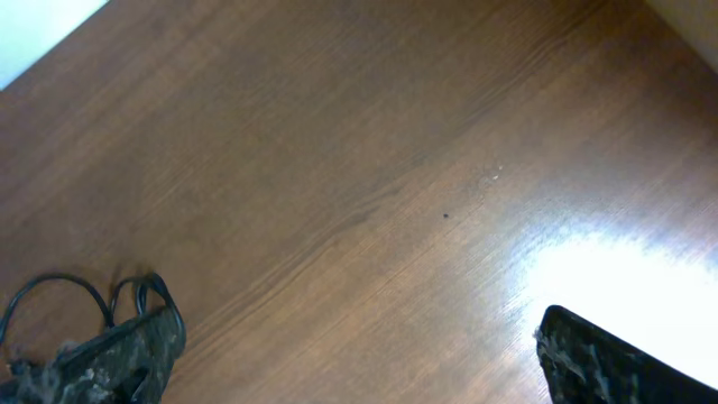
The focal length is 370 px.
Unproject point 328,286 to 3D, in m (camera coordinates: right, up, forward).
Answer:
(-0.033, -0.101, 0.429)

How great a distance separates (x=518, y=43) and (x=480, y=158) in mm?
150

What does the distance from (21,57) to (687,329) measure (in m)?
0.85

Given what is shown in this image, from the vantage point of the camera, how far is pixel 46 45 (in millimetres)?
451

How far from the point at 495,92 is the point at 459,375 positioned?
0.34 m

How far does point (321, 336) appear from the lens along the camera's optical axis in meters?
0.42

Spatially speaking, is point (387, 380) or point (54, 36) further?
point (54, 36)

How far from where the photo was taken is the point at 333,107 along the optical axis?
44.1cm

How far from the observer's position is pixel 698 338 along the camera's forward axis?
0.41 m

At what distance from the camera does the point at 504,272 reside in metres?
0.42

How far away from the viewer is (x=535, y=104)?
1.426 feet

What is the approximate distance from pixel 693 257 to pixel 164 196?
0.63 m

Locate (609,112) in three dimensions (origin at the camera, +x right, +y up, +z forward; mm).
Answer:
(304, 105, 432)

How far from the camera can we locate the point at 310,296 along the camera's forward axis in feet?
1.41

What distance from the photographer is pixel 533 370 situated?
0.42 meters

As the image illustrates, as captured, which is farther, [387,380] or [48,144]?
[48,144]
